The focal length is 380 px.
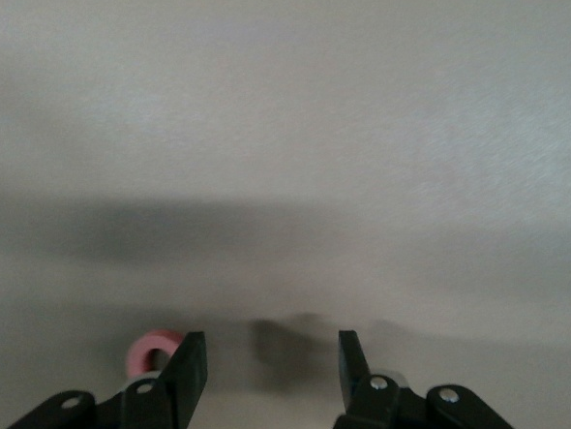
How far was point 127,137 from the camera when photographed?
0.634ft

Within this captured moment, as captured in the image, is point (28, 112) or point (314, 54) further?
point (28, 112)

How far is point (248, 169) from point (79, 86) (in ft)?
0.328

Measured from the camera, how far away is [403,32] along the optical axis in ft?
0.558

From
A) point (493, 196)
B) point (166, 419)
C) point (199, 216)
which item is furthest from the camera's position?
point (199, 216)

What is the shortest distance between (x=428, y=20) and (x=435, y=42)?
10 mm

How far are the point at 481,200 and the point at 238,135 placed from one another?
0.119 m

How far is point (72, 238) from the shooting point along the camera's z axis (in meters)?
0.201

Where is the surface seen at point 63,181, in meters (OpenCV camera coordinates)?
(-0.117, -0.017, 0.200)

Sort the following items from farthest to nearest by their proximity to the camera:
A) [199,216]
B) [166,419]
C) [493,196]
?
1. [199,216]
2. [493,196]
3. [166,419]

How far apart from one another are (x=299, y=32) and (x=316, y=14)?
12mm

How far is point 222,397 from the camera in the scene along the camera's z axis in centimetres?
19.3

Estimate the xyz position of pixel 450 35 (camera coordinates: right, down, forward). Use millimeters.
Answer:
(76, -82, 167)

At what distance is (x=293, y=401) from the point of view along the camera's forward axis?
188 mm

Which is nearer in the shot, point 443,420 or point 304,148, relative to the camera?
point 443,420

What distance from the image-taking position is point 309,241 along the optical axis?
0.597 ft

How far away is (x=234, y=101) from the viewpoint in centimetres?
18.4

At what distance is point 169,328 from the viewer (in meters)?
0.196

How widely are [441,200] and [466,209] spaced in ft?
0.039

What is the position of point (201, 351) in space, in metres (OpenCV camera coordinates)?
(-0.033, 0.054, 0.151)

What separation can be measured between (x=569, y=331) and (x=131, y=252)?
0.215 m

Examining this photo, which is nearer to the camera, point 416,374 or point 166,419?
point 166,419

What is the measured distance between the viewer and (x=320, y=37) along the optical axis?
176mm
